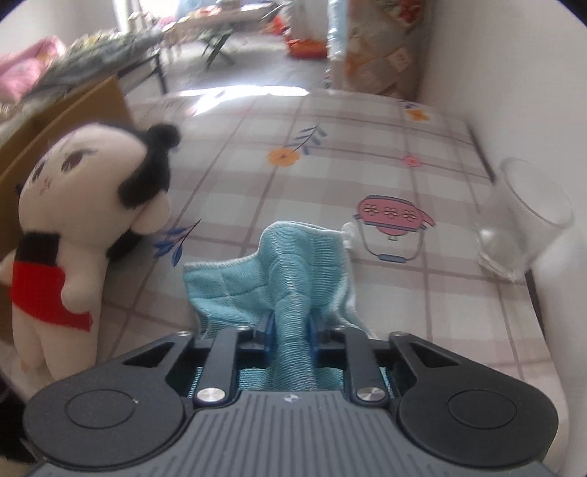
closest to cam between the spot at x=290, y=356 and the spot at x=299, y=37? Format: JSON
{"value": "spot at x=290, y=356"}
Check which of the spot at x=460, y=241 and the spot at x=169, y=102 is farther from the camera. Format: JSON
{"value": "spot at x=169, y=102"}
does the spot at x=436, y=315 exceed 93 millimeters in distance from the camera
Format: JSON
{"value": true}
